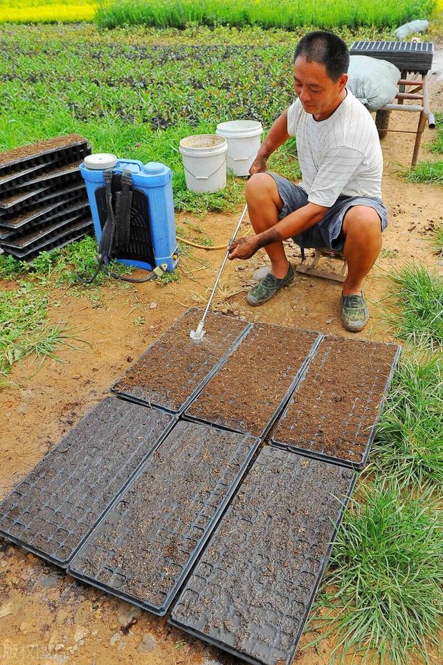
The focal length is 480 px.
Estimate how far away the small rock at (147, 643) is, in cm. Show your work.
Endpoints: (146, 633), (146, 651)
True span ~ 5.5 cm
Span in the image = 651 - 633 = 18 px
Distance from the camera = focal length * true span / span in the image = 480 * 5.5 / 18 = 146.7 cm
